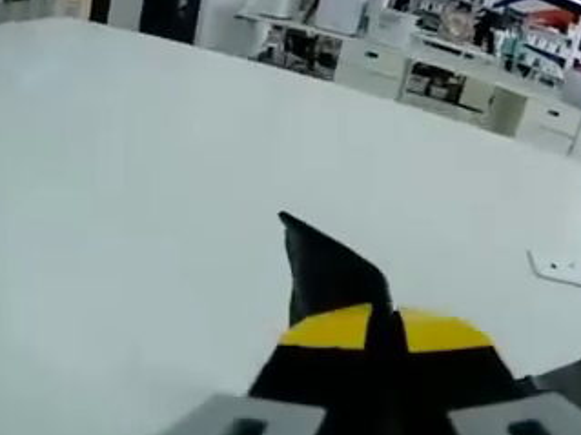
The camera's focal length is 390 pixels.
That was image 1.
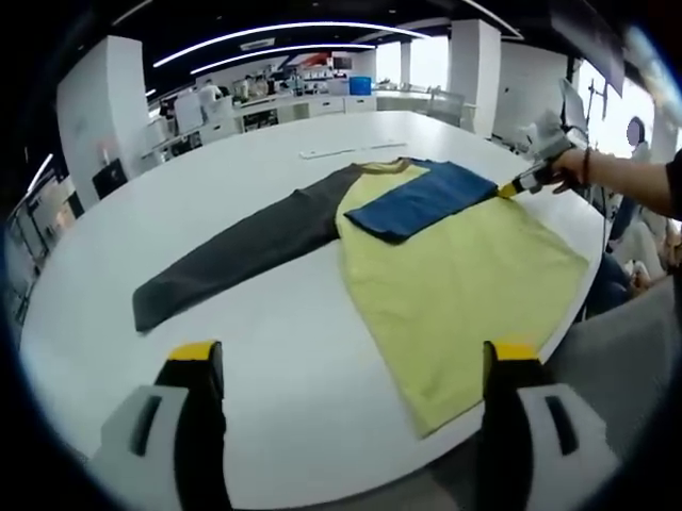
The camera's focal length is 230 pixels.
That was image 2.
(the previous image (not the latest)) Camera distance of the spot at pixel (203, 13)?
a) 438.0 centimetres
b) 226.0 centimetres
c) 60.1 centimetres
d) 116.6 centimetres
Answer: b
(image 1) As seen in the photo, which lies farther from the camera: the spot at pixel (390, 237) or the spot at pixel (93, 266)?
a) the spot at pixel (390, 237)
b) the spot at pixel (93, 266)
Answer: a
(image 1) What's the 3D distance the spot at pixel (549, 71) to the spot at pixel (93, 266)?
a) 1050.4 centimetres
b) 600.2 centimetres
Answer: b
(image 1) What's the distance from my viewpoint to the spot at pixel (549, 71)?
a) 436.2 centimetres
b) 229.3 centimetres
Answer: a
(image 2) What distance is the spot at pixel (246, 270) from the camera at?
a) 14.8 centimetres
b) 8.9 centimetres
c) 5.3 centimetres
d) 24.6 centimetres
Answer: d
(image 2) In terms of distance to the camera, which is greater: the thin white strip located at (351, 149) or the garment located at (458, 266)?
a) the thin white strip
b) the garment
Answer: a
